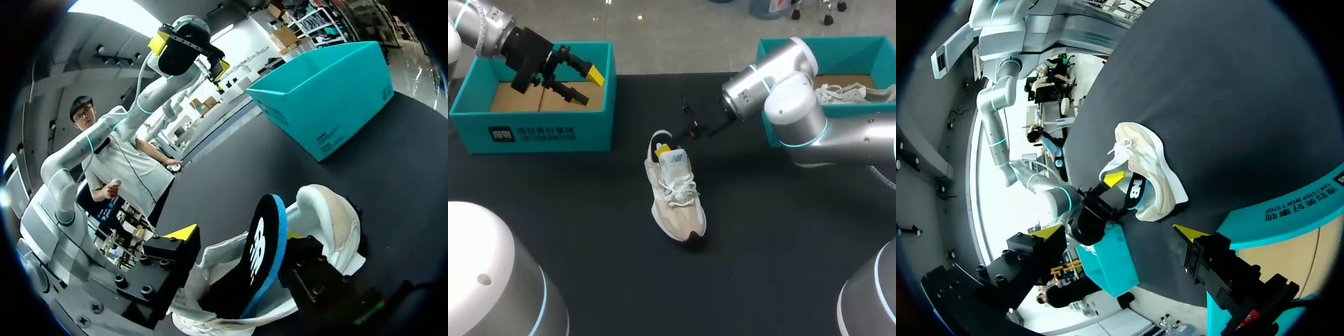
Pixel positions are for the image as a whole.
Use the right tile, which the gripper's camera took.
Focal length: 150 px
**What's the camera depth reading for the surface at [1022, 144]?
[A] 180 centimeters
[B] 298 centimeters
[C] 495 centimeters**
[B] 298 centimeters

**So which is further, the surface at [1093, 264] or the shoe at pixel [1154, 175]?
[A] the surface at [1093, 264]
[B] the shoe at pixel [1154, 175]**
[A] the surface at [1093, 264]

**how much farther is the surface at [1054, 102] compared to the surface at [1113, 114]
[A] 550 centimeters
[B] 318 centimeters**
[B] 318 centimeters

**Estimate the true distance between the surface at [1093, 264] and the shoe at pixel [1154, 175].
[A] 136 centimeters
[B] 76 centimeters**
[B] 76 centimeters

